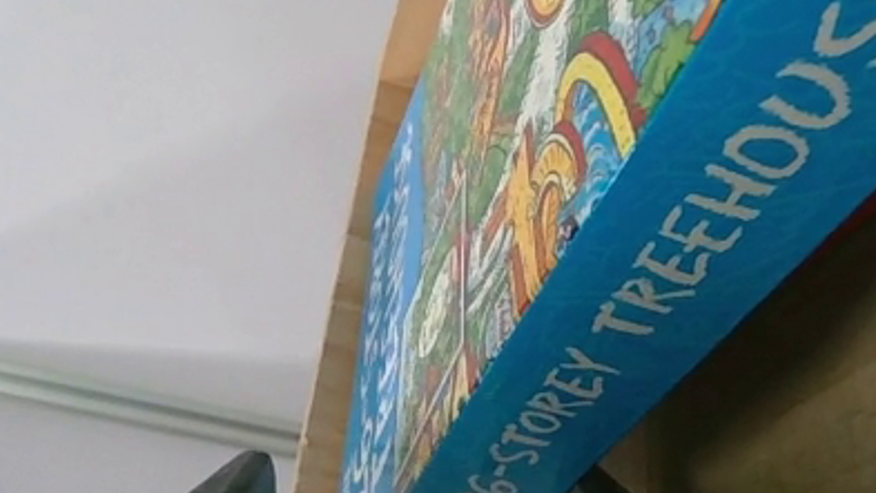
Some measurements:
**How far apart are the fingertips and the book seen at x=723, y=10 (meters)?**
It's 0.102 meters.

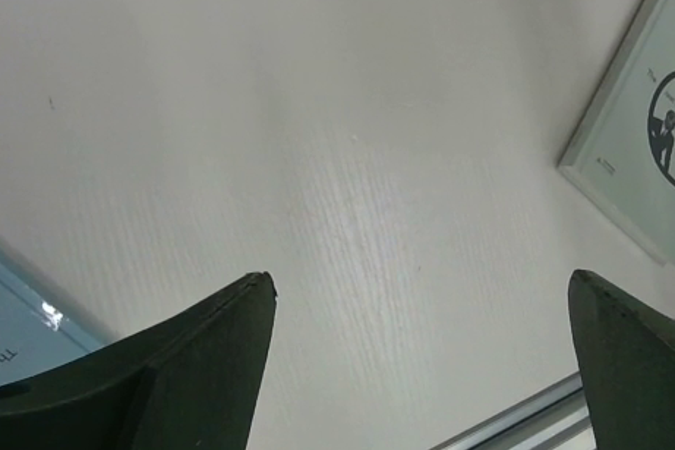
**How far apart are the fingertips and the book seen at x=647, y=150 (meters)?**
It's 0.395 meters.

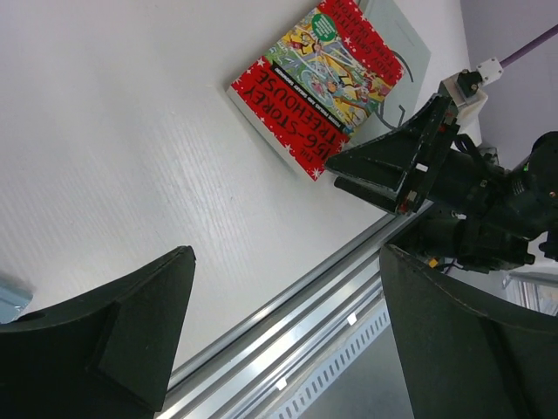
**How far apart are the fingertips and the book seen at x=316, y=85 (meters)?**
It's 0.274 meters.

